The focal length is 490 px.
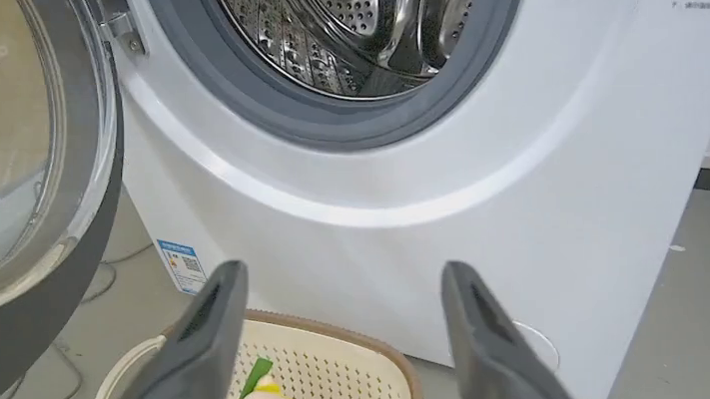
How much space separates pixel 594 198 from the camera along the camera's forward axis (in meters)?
0.396

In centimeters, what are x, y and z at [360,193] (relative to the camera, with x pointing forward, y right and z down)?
(51.1, 0.6, -0.6)

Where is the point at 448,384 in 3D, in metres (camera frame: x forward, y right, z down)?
(0.606, 0.119, 0.234)

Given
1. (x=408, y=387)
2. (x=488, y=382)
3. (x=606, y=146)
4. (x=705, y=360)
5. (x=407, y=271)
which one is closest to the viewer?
(x=488, y=382)

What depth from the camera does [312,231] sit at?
0.549 metres

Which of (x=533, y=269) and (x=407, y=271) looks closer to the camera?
(x=533, y=269)

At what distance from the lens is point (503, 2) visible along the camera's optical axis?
35.6 cm

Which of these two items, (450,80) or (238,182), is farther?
(238,182)

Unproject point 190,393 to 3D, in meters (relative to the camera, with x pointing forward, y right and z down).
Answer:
(0.077, -0.027, 0.032)

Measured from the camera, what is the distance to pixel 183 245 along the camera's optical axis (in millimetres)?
677

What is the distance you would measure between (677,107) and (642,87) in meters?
0.026

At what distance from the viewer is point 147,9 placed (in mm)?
489

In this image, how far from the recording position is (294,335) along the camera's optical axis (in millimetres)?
538

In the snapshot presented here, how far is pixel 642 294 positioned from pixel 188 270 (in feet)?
1.891

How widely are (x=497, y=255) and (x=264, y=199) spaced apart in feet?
0.852

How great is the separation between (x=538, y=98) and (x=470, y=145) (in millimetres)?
67

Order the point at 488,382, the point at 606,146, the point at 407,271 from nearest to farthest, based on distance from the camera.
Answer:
the point at 488,382 < the point at 606,146 < the point at 407,271

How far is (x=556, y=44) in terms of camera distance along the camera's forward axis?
0.361 m

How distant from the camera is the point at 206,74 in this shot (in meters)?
0.507

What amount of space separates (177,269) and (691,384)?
2.301 feet

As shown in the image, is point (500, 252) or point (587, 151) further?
point (500, 252)

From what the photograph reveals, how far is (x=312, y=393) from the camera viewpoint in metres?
0.570

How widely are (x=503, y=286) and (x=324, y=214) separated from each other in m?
0.200
